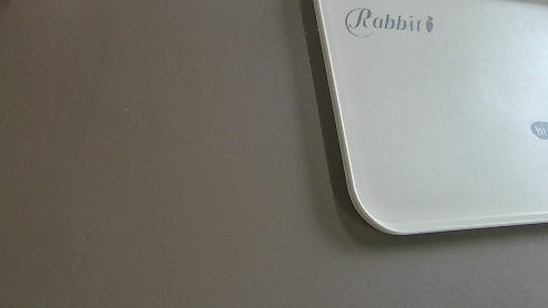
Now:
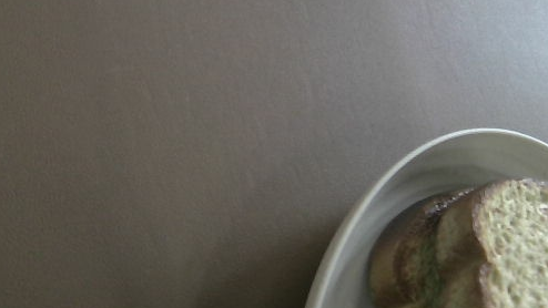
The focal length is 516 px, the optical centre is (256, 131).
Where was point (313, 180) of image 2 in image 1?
out of view
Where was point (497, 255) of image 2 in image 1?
out of view
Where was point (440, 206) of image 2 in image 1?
out of view
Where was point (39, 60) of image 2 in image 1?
out of view
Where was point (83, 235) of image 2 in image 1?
out of view
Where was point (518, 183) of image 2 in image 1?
out of view
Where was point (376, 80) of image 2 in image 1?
out of view
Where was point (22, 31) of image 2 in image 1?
out of view
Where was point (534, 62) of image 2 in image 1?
out of view
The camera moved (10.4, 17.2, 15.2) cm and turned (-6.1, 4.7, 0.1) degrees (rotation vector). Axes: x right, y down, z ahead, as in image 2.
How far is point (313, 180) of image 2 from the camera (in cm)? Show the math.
In image 1: out of view, so can't triangulate
Depth by eye ≈ 19.7 cm
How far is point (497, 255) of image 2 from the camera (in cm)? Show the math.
In image 1: out of view, so can't triangulate
Depth by eye ≈ 16.0 cm
